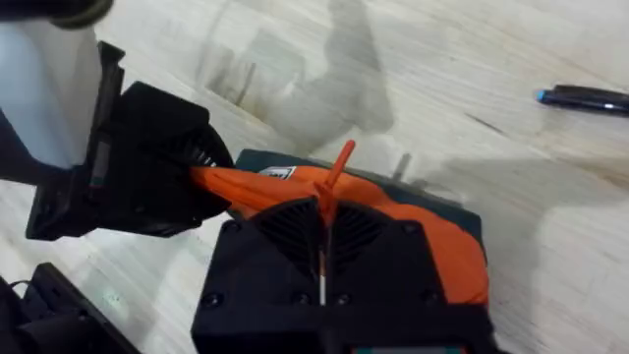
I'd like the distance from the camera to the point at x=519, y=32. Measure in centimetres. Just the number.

28.0

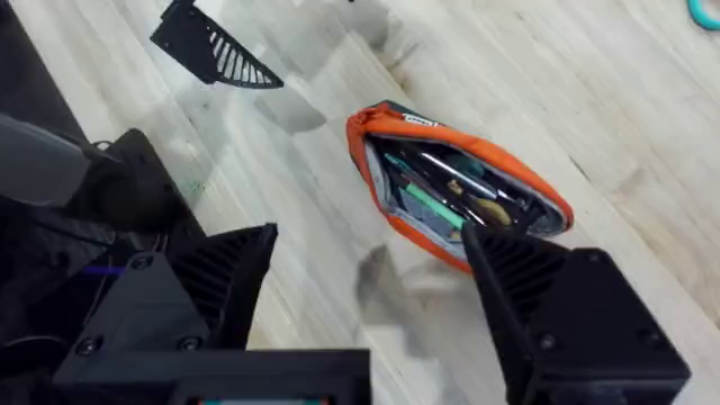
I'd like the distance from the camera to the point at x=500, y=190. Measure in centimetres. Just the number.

39.1

